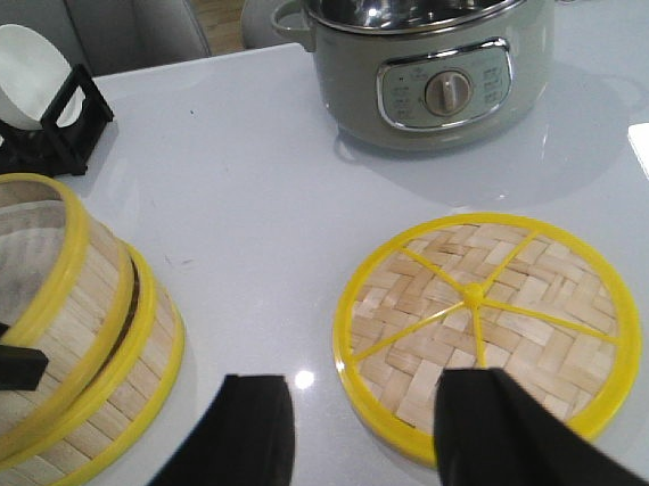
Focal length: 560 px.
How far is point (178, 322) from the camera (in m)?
0.47
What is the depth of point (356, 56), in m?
0.50
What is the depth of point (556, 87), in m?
0.62
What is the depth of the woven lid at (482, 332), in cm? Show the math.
True size ≈ 21.6 cm
Endpoints: (336, 357), (634, 308)
Apparent size = √((634 - 336)² + (357 - 308)²) = 302 px
Depth = focal length × true size / apparent size = 560 × 21.6 / 302 = 40.1 cm
